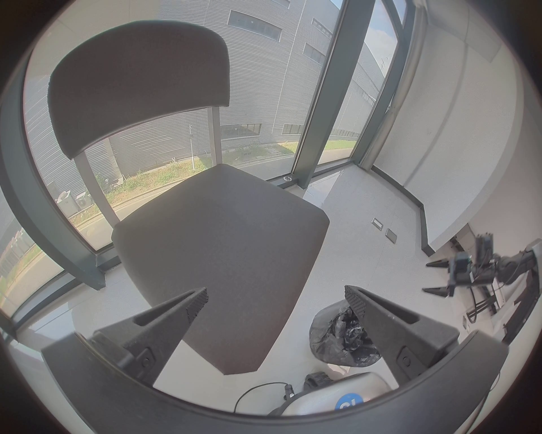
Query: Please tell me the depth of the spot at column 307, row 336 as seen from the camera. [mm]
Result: 499 mm.
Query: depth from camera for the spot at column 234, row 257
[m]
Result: 0.239 m.
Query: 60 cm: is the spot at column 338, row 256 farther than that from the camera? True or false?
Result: True.
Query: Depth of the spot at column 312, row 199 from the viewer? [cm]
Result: 115.4 cm.
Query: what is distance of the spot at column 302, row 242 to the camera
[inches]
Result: 11.4 in.
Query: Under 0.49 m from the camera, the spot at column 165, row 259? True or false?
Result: True.
